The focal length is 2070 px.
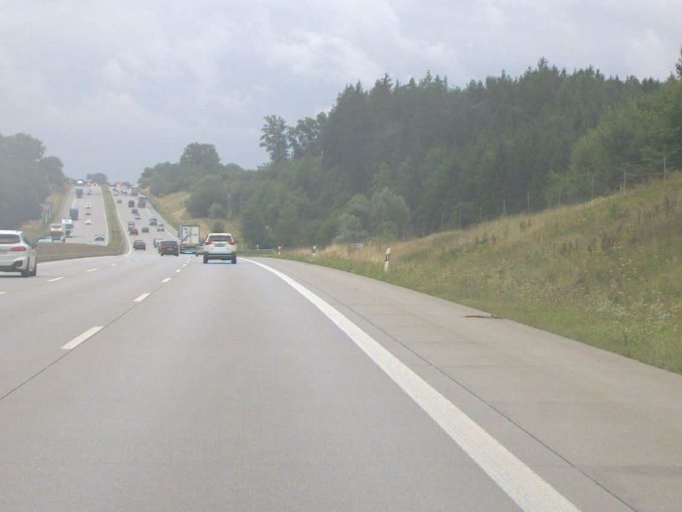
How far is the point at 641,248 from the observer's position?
56.1 meters

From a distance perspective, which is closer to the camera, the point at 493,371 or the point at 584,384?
the point at 584,384

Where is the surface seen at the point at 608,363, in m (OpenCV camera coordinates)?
(3.08, 1.23, 23.91)

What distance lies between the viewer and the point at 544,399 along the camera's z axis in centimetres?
1881

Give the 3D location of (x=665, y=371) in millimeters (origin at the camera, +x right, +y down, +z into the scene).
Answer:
(3538, 1251, 22728)

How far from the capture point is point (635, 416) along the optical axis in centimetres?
1717

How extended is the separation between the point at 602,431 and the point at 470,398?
3.11 meters

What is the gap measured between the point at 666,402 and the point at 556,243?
5347 centimetres

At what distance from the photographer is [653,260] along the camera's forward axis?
166 ft

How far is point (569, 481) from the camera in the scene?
12.6 metres

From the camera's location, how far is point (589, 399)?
18820 millimetres

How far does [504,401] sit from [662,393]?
1781 mm

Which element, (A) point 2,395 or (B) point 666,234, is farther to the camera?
(B) point 666,234

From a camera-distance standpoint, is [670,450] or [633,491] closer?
[633,491]

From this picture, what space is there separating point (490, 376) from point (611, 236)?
44614 millimetres

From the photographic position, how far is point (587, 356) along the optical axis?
25.1m

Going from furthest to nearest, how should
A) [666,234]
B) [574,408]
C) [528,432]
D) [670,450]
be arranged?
1. [666,234]
2. [574,408]
3. [528,432]
4. [670,450]

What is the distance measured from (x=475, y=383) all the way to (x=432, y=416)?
3779 millimetres

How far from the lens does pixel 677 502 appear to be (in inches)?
465

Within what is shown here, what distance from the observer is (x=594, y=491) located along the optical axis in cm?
1229

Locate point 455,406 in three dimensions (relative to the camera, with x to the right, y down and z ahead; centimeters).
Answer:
(100, 129, 1802)

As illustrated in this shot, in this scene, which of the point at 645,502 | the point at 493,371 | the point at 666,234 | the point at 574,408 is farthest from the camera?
the point at 666,234

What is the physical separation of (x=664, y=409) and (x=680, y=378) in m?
3.72
